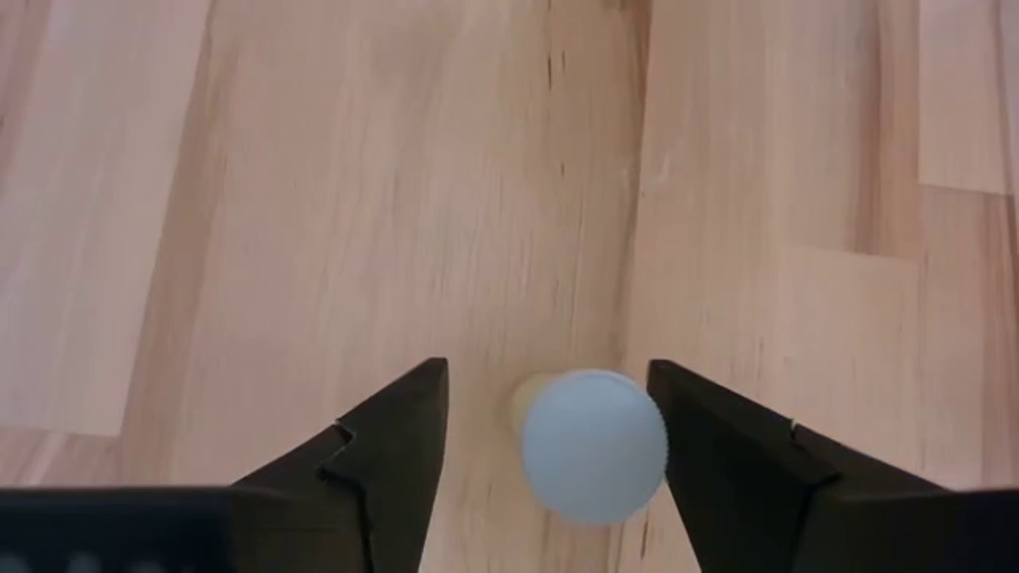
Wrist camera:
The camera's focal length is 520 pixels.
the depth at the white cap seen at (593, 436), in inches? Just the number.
3

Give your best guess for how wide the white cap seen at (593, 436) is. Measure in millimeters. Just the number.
24

